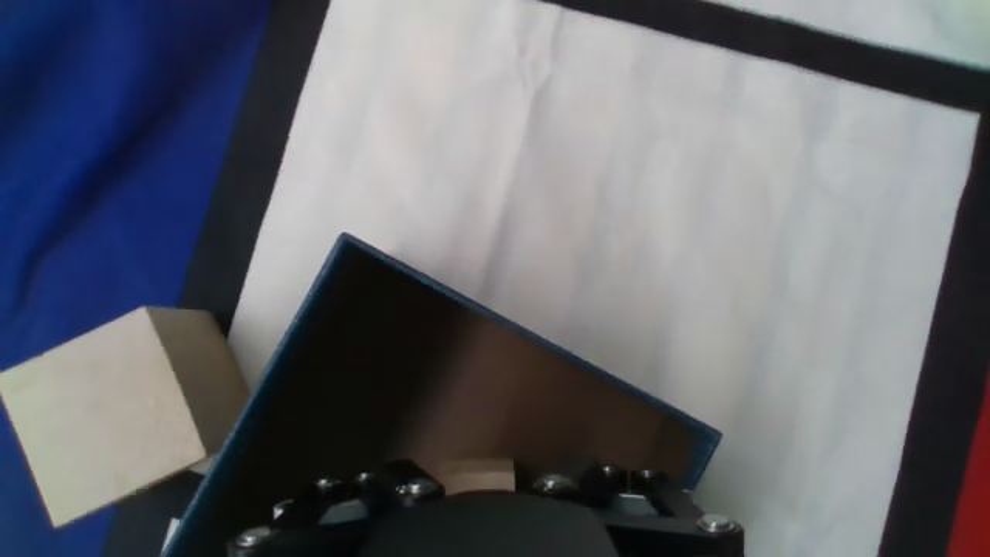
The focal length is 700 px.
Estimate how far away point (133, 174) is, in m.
0.317
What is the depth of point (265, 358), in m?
0.310
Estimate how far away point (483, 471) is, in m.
0.291
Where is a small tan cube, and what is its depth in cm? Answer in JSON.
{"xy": [126, 401], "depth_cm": 25.1}
